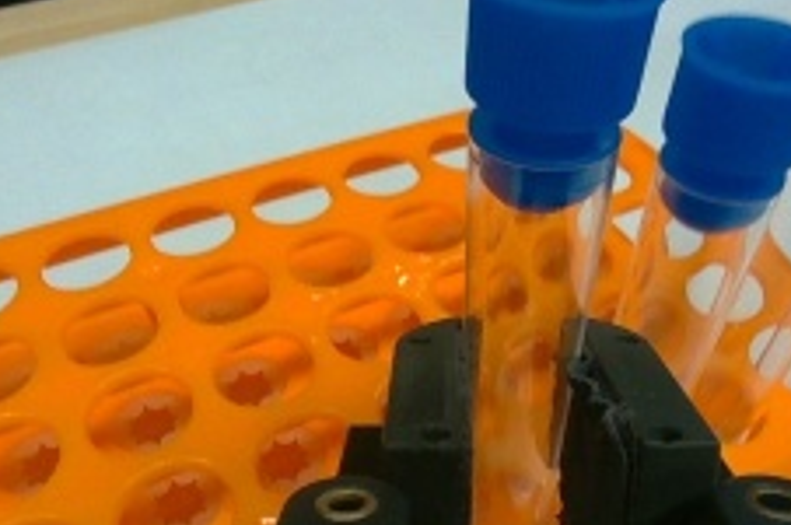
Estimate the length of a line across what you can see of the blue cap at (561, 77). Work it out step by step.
True size ≈ 1.3 cm
Opposite edges: (467, 77), (642, 77)
Size in pixels = 642 − 467 = 175 px
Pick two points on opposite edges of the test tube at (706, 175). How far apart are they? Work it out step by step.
True size ≈ 3.6 cm
Opposite edges: (638, 332), (775, 21)
Size in pixels = √((775 − 638)² + (332 − 21)²) = 340 px
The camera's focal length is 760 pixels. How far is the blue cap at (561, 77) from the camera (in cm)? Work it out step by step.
Depth = focal length × true size ÷ size in pixels = 760 × 1.3 ÷ 175 = 5.6 cm
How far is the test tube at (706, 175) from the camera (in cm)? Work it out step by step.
Depth = focal length × true size ÷ size in pixels = 760 × 3.6 ÷ 340 = 8.0 cm
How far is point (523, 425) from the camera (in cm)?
8.2
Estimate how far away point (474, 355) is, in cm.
7.9
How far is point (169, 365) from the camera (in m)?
0.139
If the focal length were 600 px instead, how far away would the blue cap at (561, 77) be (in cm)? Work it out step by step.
Depth = focal length × true size ÷ size in pixels = 600 × 1.3 ÷ 175 = 4.5 cm
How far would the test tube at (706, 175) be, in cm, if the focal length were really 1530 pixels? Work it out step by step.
Depth = focal length × true size ÷ size in pixels = 1530 × 3.6 ÷ 340 = 16.2 cm
